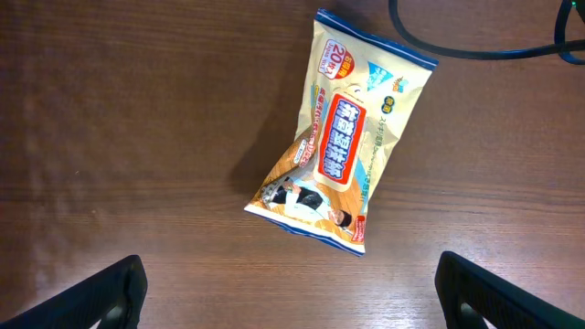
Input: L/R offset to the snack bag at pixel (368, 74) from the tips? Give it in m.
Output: It's 0.076 meters right.
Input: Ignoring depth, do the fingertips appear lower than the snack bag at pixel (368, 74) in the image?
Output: Yes.
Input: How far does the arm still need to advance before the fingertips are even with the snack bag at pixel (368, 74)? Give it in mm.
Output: Roughly 242 millimeters ahead of the tips.
